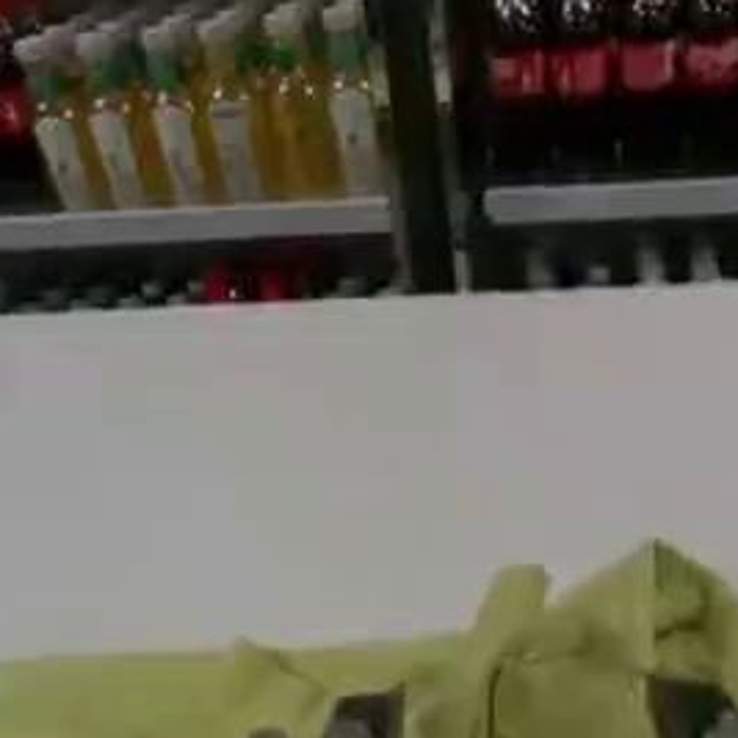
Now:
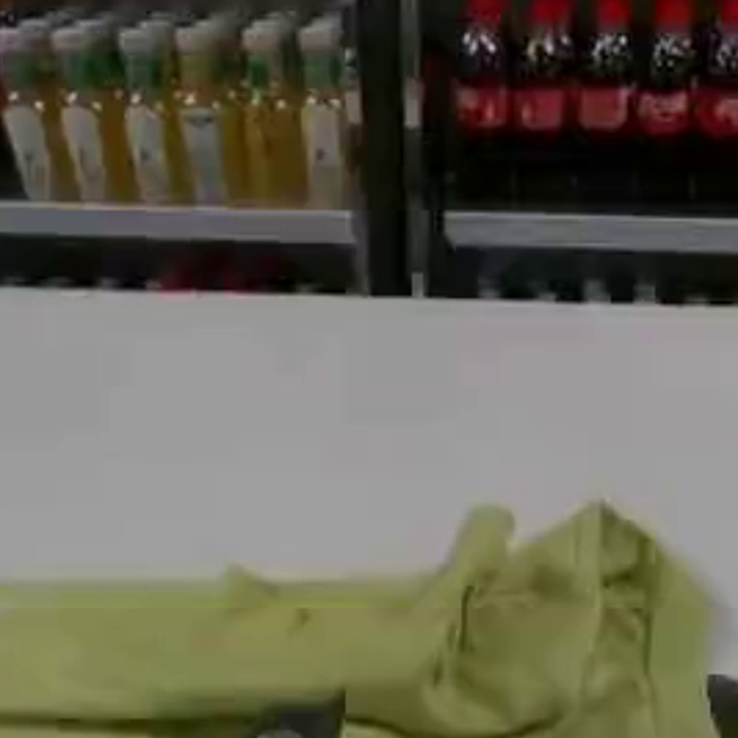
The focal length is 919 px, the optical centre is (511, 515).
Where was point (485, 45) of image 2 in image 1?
[518, 8]
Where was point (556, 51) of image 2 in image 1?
[593, 7]
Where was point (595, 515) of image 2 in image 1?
[649, 558]
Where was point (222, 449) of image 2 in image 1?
[239, 486]
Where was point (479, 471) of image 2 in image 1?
[518, 497]
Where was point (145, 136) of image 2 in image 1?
[174, 136]
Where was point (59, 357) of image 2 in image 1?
[76, 389]
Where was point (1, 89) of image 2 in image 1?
[30, 101]
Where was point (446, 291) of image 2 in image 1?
[489, 280]
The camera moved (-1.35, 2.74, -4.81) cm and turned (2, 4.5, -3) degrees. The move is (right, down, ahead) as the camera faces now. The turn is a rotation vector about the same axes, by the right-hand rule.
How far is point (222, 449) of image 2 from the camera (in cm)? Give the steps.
Match in image 1: (239, 486)
Lens distortion: small
Without the rotation = (239, 486) rotated by (-2, -4.5, 3) degrees = (160, 501)
Disparity in x = 160 - 222 = -62 px
Pixels from centre = 160 - 511 = -351 px
Depth = (focal length * move right - pixels from centre * move ahead) / disparity = (919 * (-1.35) - (-351) * (-4.81)) / (-62) = (-1240.65 - 1688.31) / (-62) = -2928.96 / (-62) = 47.2 cm
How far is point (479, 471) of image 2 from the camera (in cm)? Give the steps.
Match in image 1: (518, 497)
Lens distortion: small
Without the rotation = (518, 497) rotated by (-2, -4.5, 3) degrees = (446, 528)
Disparity in y = 528 - 471 = 57 px
Pixels from centre = 528 - 515 = 13 px
Depth = (focal length * move down - pixels from centre * move ahead) / disparity = (919 * 2.74 - 13 * (-4.81)) / 57 = (2518.06 - (-62.53)) / 57 = 2580.59 / 57 = 45.3 cm
